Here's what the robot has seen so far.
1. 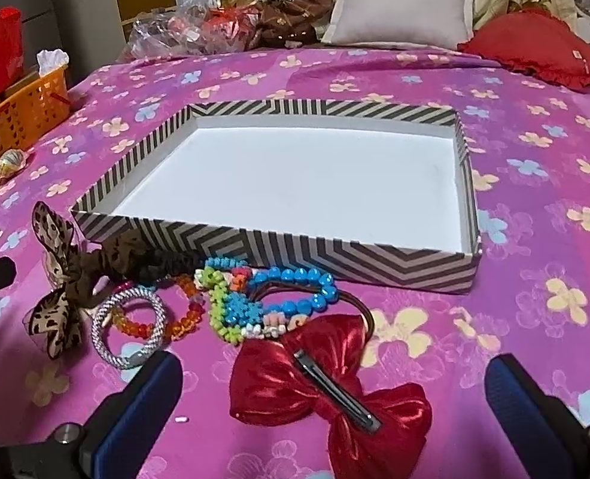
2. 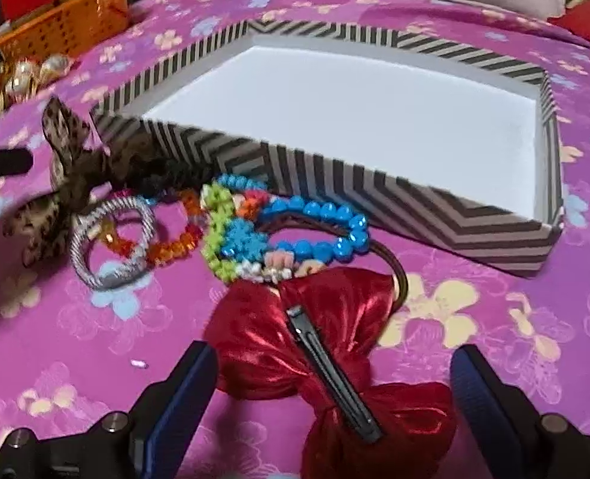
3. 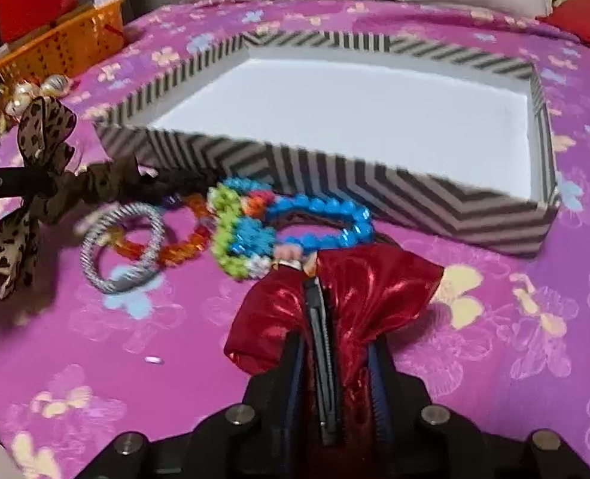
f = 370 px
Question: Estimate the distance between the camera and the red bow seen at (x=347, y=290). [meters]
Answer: 0.121

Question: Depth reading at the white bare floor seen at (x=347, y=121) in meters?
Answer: 0.267

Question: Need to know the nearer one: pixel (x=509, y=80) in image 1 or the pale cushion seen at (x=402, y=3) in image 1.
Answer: pixel (x=509, y=80) in image 1

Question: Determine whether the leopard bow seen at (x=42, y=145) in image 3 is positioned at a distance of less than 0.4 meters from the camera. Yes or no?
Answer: yes

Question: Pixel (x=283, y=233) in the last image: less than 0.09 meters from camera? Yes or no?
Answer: no

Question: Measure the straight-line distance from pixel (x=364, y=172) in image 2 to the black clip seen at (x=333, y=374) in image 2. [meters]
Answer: 0.088

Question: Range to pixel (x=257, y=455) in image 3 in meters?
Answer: 0.068

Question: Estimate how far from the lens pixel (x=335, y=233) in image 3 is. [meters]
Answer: 0.187

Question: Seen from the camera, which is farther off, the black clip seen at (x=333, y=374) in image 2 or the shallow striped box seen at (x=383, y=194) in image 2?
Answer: shallow striped box

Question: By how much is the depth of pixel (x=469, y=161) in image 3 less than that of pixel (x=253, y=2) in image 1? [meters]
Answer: 0.777

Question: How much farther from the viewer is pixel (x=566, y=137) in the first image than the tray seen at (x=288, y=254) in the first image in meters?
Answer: 0.133

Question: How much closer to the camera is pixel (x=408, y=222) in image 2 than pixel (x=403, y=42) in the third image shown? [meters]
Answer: 0.144

